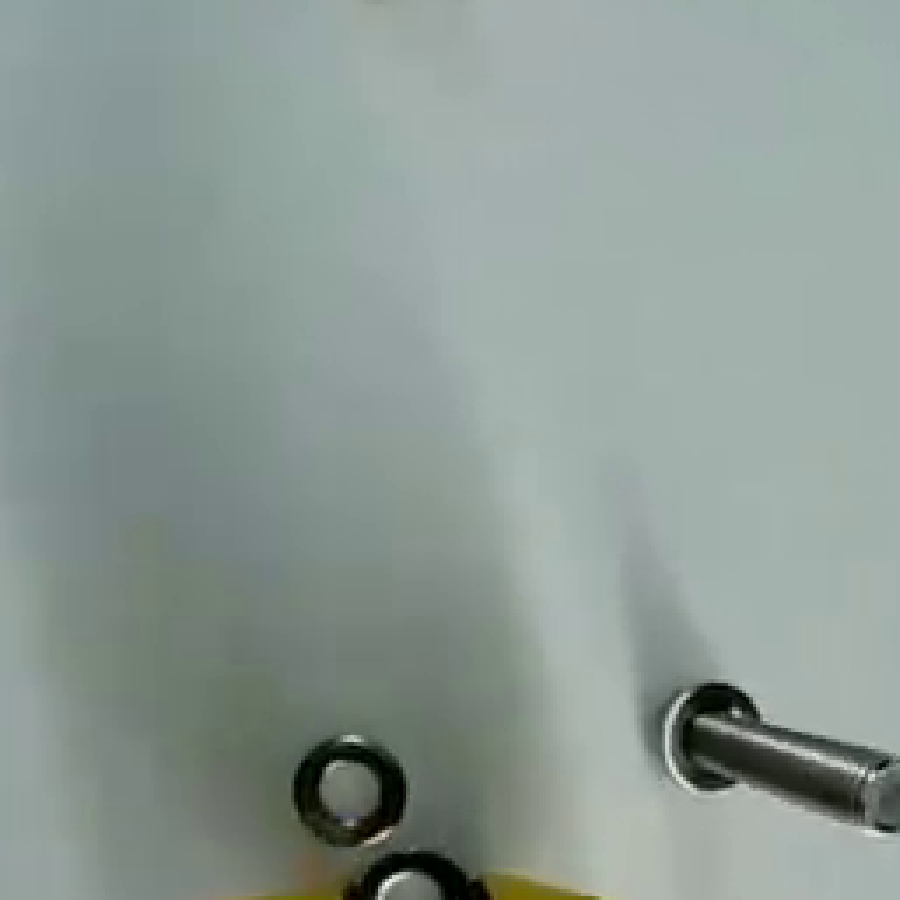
Jaw opening for the small metal washer located at <348, 831> in centimeters? Say it as you would aloud.
=> Two centimetres.
